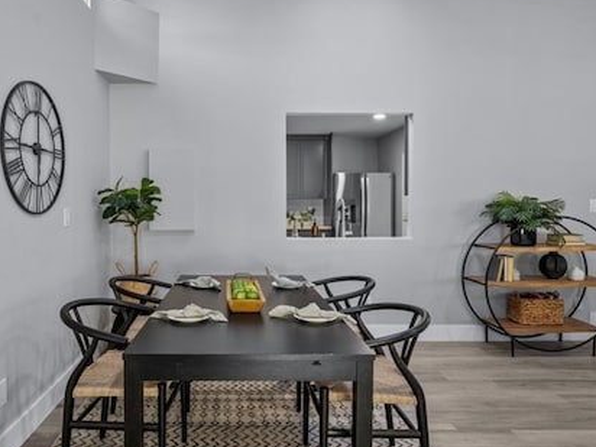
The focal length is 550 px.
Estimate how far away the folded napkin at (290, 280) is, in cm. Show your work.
Opposite edges: (265, 268), (310, 284)
Real span ≈ 27.7 cm
Apparent span = sqrt((310 - 265)^2 + (284 - 268)^2) = 48 px
Distance = focal length * real span / apparent span = 550 * 27.7 / 48 = 317.4 cm
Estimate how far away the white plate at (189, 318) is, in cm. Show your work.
Opposite edges: (168, 319), (209, 319)
Real span ≈ 17.1 cm
Apparent span = 209 - 168 = 41 px
Distance = focal length * real span / apparent span = 550 * 17.1 / 41 = 229.4 cm
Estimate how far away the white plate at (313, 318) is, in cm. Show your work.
Opposite edges: (296, 318), (336, 320)
Real span ≈ 16.4 cm
Apparent span = sqrt((336 - 296)^2 + (320 - 318)^2) = 40 px
Distance = focal length * real span / apparent span = 550 * 16.4 / 40 = 225.5 cm
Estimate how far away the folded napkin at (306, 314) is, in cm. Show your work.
Opposite edges: (268, 311), (355, 323)
Real span ≈ 36.8 cm
Apparent span = sqrt((355 - 268)^2 + (323 - 311)^2) = 88 px
Distance = focal length * real span / apparent span = 550 * 36.8 / 88 = 230.0 cm
